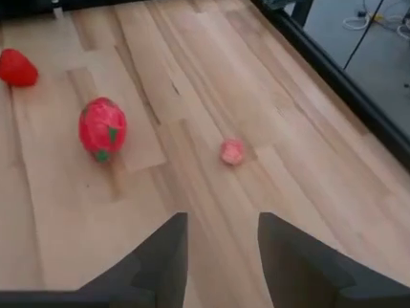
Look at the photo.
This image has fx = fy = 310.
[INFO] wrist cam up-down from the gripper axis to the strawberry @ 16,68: 0.040 metres up
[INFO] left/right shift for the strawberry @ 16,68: 0.219 metres to the left
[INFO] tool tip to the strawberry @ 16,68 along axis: 0.272 metres
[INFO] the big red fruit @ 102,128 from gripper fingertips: 0.215 metres
